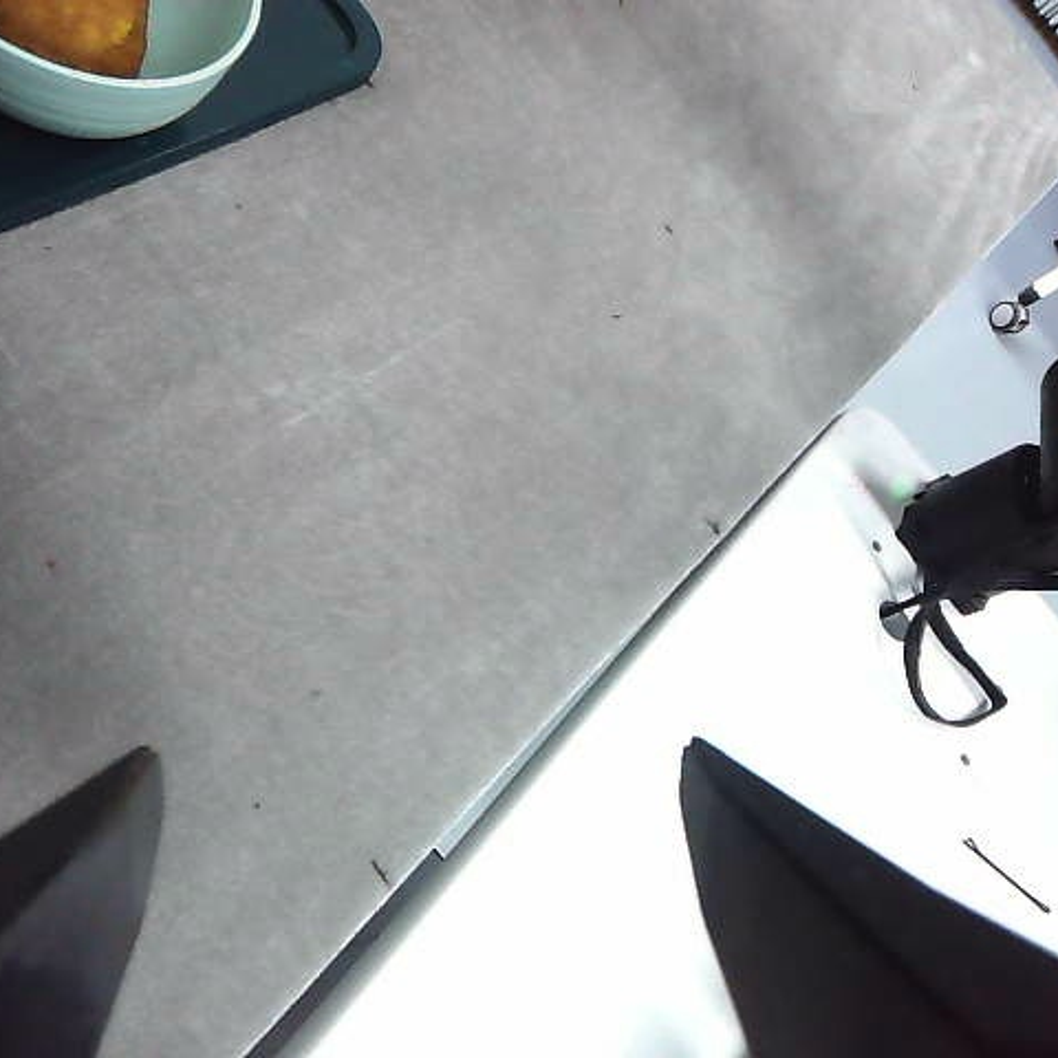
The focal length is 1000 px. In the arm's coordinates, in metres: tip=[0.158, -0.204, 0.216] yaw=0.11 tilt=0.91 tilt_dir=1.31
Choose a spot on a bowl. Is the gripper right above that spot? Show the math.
Bowl: pixel (87, 87)
Going straight down, the gripper lands at: (137, 928)
Offset right in the picture ~ -0.056 m
Offset up in the picture ~ 0.233 m
Picture right, in the arm's axes = (cos(yaw), sin(yaw)) = (cos(0.11), sin(0.11)) = (0.994, 0.110)
Picture up, in the arm's axes = (-sin(yaw), cos(yaw)) = (-0.110, 0.994)
Move = offset right * picture right + offset up * picture up = -0.056 * (0.994, 0.110) + 0.233 * (-0.110, 0.994) = (-0.081, 0.225) m
Target = tip + move = (0.158, -0.204) + (-0.081, 0.225) = (0.077, 0.021) m
Length of the move = sqrt((-0.081)**2 + 0.225**2) = 0.239 m
Lined up (within 0.02 m)? 0.239 >= 0.02, so no
